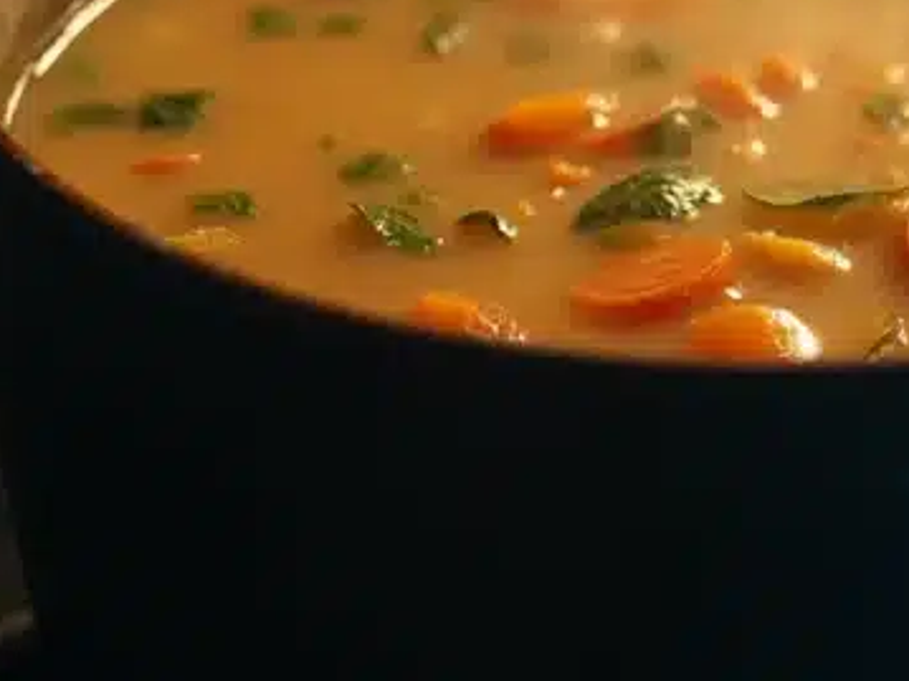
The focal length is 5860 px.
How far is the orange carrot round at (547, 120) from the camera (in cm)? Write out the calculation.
Endpoints: (483, 133), (609, 117)
Physical span ~ 2.5 cm
Span in the image = sqrt((609 - 483)**2 + (133 - 117)**2) = 127 px
Depth = focal length * physical span / span in the image = 5860 * 2.5 / 127 = 115.4 cm
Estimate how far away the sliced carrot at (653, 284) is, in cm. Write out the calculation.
Endpoints: (577, 312), (734, 254)
Physical span ~ 3.1 cm
Span in the image = sqrt((734 - 577)**2 + (312 - 254)**2) = 167 px
Depth = focal length * physical span / span in the image = 5860 * 3.1 / 167 = 108.8 cm
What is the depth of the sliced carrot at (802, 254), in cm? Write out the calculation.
Endpoints: (740, 243), (850, 270)
Physical span ~ 2.1 cm
Span in the image = sqrt((850 - 740)**2 + (270 - 243)**2) = 113 px
Depth = focal length * physical span / span in the image = 5860 * 2.1 / 113 = 108.9 cm
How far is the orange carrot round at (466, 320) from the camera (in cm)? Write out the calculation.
Endpoints: (407, 315), (525, 335)
Physical span ~ 2.2 cm
Span in the image = sqrt((525 - 407)**2 + (335 - 315)**2) = 120 px
Depth = focal length * physical span / span in the image = 5860 * 2.2 / 120 = 107.4 cm
